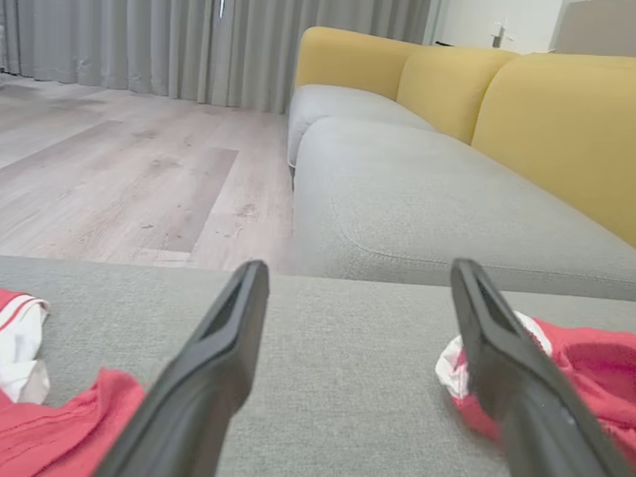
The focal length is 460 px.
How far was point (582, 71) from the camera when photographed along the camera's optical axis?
1.098 metres

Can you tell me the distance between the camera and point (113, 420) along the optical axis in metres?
0.216

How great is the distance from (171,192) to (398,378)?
1499mm

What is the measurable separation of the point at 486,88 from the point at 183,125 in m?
1.734

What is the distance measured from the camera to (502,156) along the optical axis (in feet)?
4.577

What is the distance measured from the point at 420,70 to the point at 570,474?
8.084ft

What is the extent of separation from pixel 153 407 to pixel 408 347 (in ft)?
0.910

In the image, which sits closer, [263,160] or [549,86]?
[549,86]

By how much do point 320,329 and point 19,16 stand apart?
3.868 m

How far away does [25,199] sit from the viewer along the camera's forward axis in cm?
143.9

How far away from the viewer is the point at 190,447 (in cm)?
7.0

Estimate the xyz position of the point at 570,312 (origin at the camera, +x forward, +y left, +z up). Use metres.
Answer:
(0.432, -0.246, -0.072)

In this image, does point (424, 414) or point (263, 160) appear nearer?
point (424, 414)

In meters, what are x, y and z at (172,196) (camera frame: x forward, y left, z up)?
(1.630, 0.491, 0.142)

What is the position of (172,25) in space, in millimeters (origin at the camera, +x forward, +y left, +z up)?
(3339, 1023, 1506)

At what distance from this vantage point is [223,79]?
3493 millimetres

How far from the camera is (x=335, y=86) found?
2504mm

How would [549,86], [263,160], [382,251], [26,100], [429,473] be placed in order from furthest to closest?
[26,100] > [263,160] > [549,86] > [382,251] > [429,473]

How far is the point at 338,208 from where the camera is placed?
2.471 ft

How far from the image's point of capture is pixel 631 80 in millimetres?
920

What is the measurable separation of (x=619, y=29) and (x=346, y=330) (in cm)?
156.6

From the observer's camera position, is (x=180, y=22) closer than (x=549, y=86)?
No

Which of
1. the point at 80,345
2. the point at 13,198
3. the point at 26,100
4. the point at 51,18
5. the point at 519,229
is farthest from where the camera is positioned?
the point at 51,18
